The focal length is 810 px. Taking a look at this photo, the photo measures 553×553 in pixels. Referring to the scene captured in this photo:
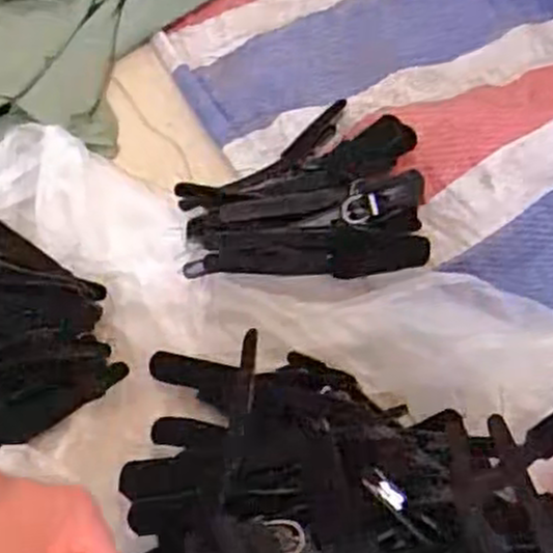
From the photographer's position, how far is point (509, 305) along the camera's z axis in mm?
443

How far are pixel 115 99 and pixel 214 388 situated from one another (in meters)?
0.238

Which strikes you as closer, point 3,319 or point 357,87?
point 3,319

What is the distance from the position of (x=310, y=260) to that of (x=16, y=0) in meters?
0.297

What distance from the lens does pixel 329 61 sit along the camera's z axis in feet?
1.868

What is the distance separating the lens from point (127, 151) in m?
0.560

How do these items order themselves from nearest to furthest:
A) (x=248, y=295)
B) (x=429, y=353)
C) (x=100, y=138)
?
(x=429, y=353)
(x=248, y=295)
(x=100, y=138)

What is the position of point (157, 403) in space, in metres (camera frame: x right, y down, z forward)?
(-0.068, 0.072, 0.465)

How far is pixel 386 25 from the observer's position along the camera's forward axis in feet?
1.906

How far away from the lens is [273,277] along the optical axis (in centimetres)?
48.0

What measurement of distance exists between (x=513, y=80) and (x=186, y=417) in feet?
1.028

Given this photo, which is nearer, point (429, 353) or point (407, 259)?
point (429, 353)

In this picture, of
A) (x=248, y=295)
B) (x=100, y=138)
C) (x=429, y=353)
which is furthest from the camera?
(x=100, y=138)

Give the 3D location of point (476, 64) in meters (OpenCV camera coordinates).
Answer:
(0.139, -0.147, 0.566)

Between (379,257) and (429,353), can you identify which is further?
(379,257)

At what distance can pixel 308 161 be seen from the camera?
1.734 ft

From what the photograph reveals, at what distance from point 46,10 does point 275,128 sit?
19.2 centimetres

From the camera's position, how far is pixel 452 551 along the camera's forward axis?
1.237ft

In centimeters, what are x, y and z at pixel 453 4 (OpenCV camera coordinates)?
(12.8, -19.7, 58.8)

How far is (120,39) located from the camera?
59.6cm

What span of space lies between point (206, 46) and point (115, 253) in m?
0.191

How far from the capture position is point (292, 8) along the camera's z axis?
1.973 feet

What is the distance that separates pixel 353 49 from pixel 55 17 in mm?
216
